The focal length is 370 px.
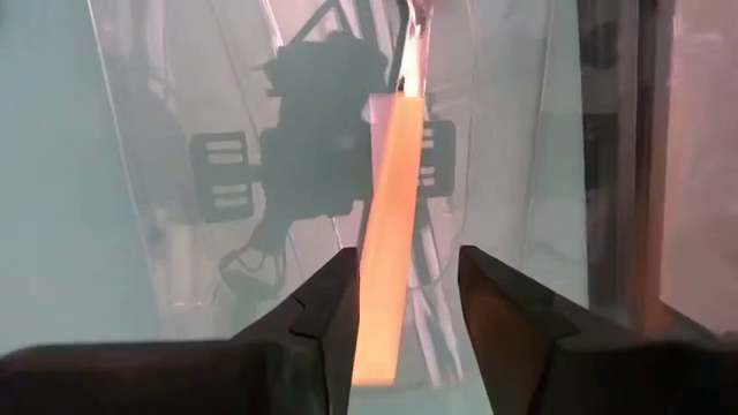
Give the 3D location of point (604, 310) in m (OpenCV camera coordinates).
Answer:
(0.111, 0.048, 0.172)

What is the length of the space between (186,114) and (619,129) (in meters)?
0.16

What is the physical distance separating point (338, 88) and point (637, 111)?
11.6 cm

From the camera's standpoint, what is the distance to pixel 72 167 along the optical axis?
0.412 feet

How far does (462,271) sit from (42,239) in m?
0.14

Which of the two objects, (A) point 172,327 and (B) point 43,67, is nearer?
(B) point 43,67

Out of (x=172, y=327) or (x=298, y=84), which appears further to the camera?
(x=172, y=327)

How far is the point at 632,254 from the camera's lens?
164mm

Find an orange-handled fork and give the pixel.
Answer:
(386, 232)

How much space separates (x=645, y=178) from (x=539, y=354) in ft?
0.42

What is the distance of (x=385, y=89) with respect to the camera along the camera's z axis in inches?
5.16

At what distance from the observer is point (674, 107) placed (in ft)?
0.47

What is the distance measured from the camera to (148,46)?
0.385 feet

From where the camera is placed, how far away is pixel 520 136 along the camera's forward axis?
144 millimetres

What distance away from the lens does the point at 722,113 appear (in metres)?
0.14

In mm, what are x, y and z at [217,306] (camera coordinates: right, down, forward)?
(-58, 38, 145)

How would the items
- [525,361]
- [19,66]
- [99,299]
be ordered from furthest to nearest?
1. [99,299]
2. [19,66]
3. [525,361]

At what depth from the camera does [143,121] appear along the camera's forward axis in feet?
0.41
